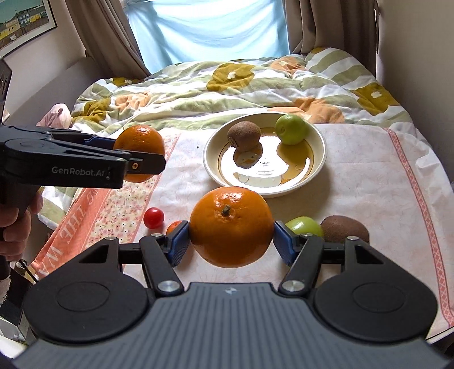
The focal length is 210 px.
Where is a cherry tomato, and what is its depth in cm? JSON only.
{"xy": [153, 218], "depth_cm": 29.9}
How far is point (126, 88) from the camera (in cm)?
125.2
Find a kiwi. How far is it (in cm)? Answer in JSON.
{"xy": [244, 135], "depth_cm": 35.3}
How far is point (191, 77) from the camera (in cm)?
115.0
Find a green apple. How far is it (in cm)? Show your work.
Location: (291, 129)
Edges: (279, 117), (302, 140)
Size in pixels = √((302 − 279)² + (140 − 117)²) = 33 px
Actual size ≈ 5.5 cm
Depth = focal length × actual size ÷ size in pixels = 210 × 5.5 ÷ 33 = 35.0 cm
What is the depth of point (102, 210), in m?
0.36
